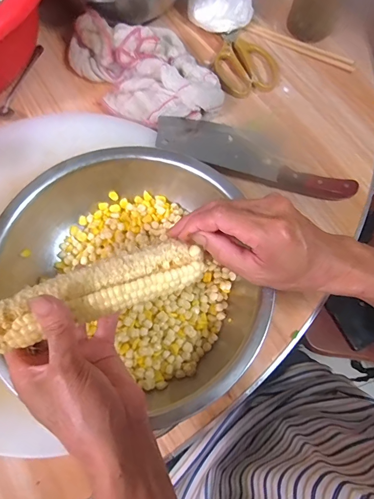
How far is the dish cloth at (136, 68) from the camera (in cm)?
52.5
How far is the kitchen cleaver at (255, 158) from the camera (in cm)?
50.4
